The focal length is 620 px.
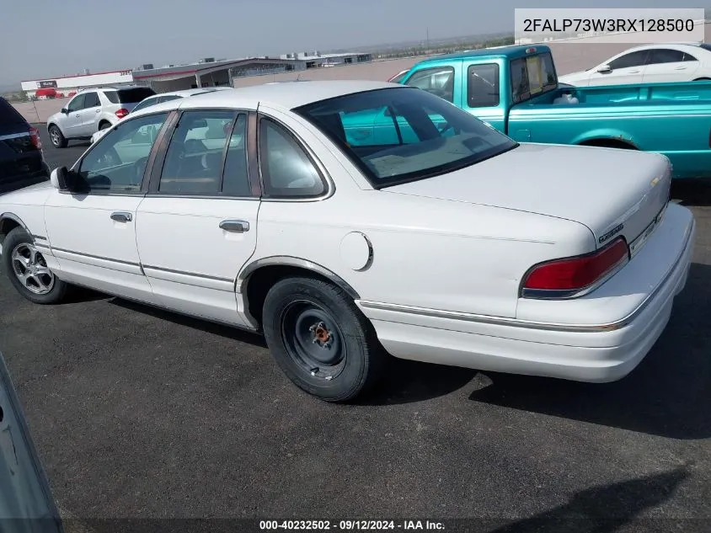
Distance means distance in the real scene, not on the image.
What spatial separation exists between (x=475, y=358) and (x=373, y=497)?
75 cm

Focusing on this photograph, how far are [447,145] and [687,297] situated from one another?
205 centimetres

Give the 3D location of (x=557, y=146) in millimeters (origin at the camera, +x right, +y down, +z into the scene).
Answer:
(1243, -737, 3825)

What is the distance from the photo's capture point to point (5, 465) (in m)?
1.55

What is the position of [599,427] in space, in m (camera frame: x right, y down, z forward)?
(1.17, 0.77, 2.99)

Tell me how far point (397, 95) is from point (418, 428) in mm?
2071

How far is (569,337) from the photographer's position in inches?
99.0

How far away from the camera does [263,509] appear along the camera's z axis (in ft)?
8.77

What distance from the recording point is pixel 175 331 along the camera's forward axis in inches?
179

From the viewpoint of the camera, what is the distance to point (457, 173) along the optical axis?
322 cm

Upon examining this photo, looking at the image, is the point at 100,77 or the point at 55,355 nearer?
the point at 55,355

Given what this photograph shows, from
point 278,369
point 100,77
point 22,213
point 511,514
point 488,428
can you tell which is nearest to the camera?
point 511,514

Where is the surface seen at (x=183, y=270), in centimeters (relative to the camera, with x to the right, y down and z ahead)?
(-103, 3, 370)

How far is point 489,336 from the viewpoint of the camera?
8.87 ft

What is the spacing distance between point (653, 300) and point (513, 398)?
94cm

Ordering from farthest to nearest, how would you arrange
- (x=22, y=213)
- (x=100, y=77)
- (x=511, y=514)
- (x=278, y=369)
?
(x=100, y=77), (x=22, y=213), (x=278, y=369), (x=511, y=514)

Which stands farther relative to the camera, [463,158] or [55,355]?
[55,355]

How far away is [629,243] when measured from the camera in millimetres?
2804

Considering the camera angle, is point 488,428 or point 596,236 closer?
point 596,236

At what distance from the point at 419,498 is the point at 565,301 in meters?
1.03

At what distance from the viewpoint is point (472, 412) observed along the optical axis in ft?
10.5

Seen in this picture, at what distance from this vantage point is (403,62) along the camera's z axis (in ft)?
94.1

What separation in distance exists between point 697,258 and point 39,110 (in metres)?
37.9
